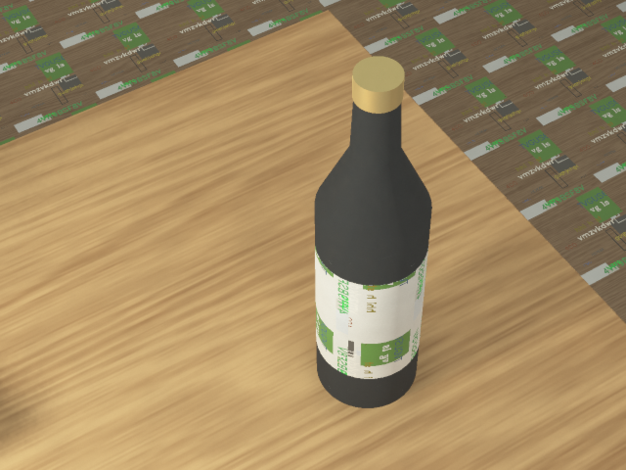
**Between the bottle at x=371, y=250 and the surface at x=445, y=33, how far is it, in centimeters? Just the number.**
176

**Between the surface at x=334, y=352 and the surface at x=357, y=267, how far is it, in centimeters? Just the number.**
11

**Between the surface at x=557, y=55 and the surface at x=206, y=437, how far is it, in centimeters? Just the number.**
170

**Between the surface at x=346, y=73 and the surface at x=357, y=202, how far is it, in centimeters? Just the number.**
40

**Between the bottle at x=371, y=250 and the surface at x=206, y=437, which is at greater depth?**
surface at x=206, y=437

